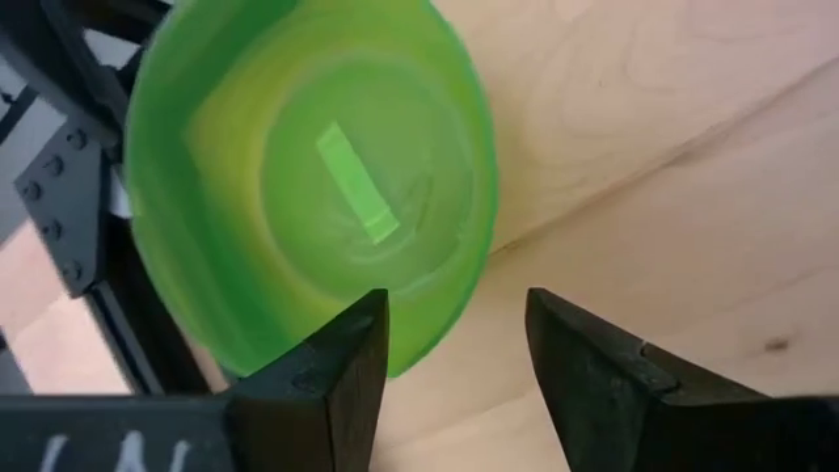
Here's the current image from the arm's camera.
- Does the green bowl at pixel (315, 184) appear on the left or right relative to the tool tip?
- Easy: left.
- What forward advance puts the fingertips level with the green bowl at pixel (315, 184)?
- Roughly 57 millimetres.
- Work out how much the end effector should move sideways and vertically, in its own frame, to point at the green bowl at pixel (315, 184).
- It's 50 millimetres to the left and 22 millimetres up.
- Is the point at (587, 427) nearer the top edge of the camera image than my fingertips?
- No.
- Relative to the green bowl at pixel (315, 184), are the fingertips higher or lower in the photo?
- In the photo, the fingertips appear lower than the green bowl at pixel (315, 184).
